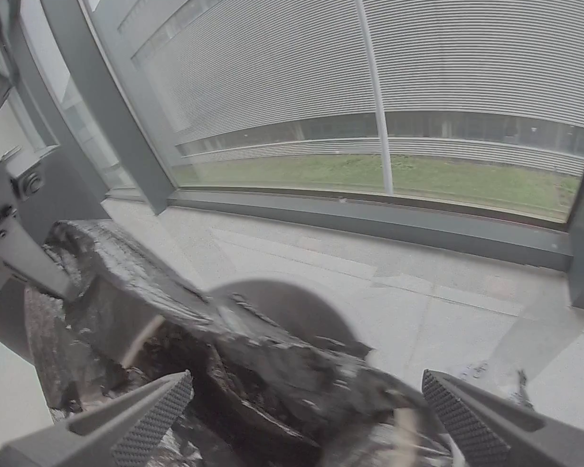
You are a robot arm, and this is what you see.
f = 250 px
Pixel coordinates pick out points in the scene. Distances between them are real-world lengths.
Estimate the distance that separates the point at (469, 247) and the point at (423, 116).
27cm
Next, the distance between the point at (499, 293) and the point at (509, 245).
9cm
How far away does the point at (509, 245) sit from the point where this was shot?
36cm
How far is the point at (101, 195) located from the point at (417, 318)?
261cm
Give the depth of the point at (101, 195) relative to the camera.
198cm
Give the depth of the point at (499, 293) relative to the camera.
34cm
